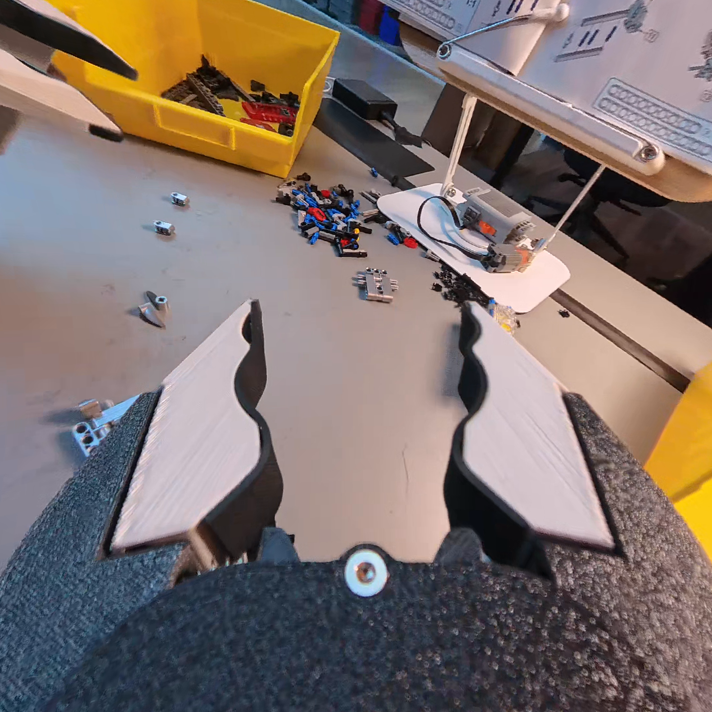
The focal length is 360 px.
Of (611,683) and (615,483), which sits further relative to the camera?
(615,483)

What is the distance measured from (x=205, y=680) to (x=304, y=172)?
1.536 feet

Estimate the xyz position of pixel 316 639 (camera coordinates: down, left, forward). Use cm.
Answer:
(3.5, 0.5, 4.7)

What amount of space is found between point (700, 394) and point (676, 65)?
255 mm

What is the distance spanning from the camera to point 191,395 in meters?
0.09

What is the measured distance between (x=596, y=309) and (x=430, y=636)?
0.47m

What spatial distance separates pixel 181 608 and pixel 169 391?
53 millimetres

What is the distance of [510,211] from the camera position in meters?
0.42

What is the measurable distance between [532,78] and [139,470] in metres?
0.39

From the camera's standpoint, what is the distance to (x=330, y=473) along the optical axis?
0.741 feet

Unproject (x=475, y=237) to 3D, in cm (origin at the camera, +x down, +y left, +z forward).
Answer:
(-14.4, -14.4, 42.6)

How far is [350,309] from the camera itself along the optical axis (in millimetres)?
317

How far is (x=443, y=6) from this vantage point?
293 millimetres

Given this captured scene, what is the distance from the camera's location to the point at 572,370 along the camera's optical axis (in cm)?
33.9

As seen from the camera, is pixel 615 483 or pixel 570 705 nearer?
pixel 570 705

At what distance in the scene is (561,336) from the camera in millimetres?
367

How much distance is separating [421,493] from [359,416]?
64mm

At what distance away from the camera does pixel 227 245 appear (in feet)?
1.08

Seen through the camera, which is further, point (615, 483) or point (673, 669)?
point (615, 483)

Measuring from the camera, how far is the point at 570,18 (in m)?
0.27

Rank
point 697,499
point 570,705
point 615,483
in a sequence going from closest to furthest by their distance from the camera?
point 570,705 → point 615,483 → point 697,499

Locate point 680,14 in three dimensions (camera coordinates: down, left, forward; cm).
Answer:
(-24.3, -23.0, 24.0)

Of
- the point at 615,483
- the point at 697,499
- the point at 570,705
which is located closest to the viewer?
the point at 570,705
